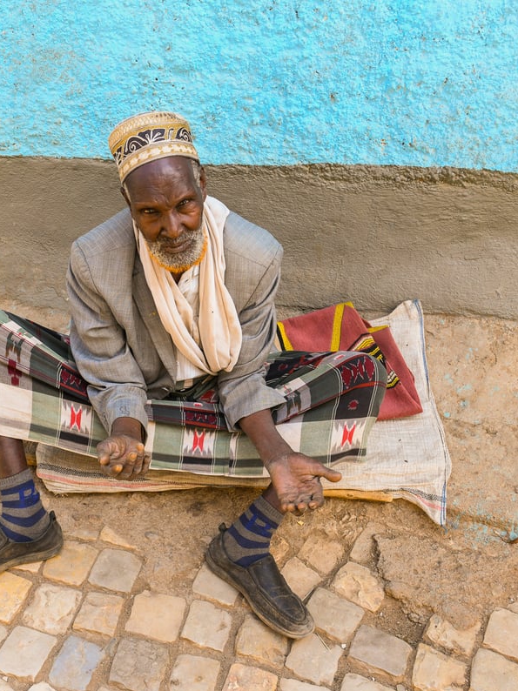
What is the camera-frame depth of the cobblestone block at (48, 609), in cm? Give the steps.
Opposite edges: (59, 586), (42, 631)
Physical size parallel to the image plane ≈ 16.2 cm
Size in pixels = √((59 − 42)² + (631 − 586)²) = 48 px
Focal length ≈ 690 px
Distance = focal length × physical size / size in pixels = 690 × 16.2 / 48 = 232.9 cm
